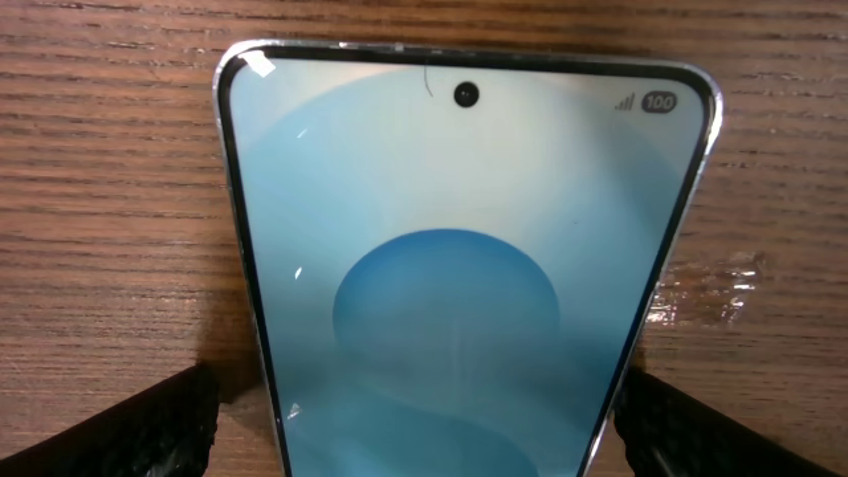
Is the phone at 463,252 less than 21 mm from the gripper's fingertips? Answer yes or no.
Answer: no
